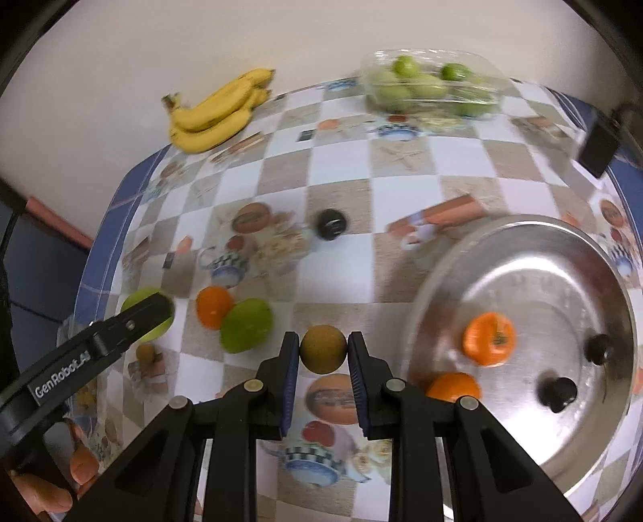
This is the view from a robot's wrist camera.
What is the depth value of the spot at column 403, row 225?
199 mm
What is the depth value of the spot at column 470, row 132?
210 mm
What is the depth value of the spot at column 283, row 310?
208 mm
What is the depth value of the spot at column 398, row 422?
65 mm
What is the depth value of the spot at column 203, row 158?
353 mm
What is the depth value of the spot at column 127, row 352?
261 mm
